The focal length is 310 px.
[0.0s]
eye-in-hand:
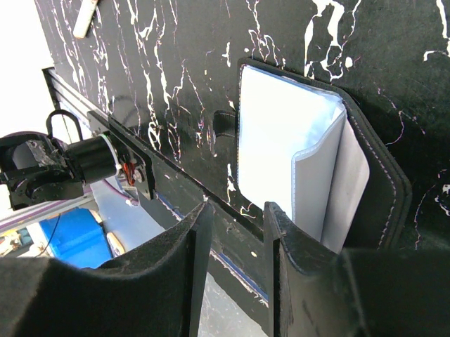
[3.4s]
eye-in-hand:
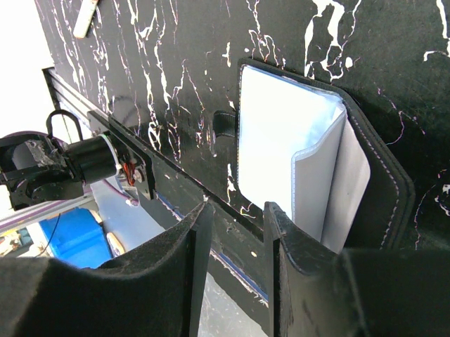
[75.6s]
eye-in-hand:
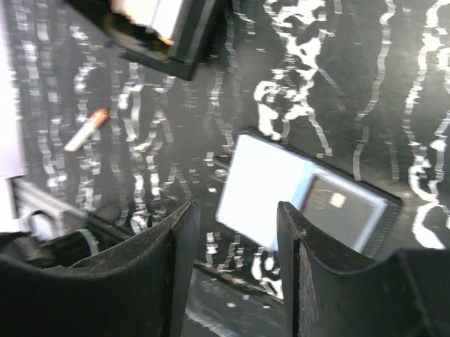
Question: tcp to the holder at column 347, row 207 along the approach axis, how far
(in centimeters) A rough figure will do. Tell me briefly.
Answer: About 5 centimetres.

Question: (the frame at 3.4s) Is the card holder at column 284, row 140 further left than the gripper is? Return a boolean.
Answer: False

